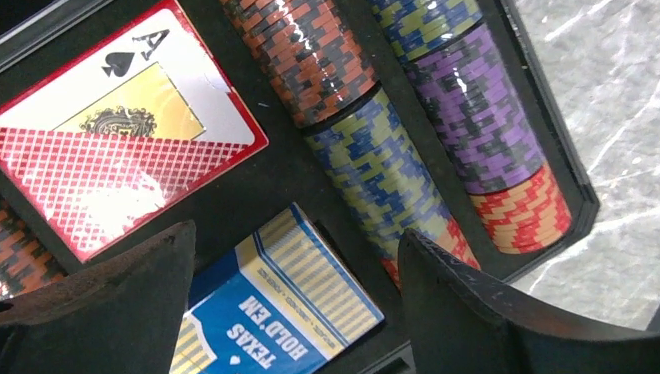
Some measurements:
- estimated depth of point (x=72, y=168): 161 mm
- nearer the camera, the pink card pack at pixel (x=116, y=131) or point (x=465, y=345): Point (x=465, y=345)
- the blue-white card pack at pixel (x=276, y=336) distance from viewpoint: 183 mm
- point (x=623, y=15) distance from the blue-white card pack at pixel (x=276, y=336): 262 mm
